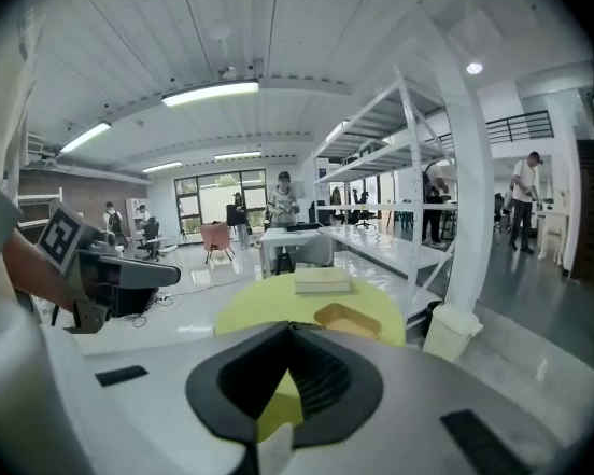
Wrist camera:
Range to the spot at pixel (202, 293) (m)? about 2.008 metres
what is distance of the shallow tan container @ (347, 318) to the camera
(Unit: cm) about 44.3 centimetres
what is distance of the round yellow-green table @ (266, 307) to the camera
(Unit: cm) about 53.1 centimetres
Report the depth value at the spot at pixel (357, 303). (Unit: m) about 0.529 metres
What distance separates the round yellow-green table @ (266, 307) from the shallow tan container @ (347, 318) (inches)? about 10.7 inches
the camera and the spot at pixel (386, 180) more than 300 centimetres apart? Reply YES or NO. YES
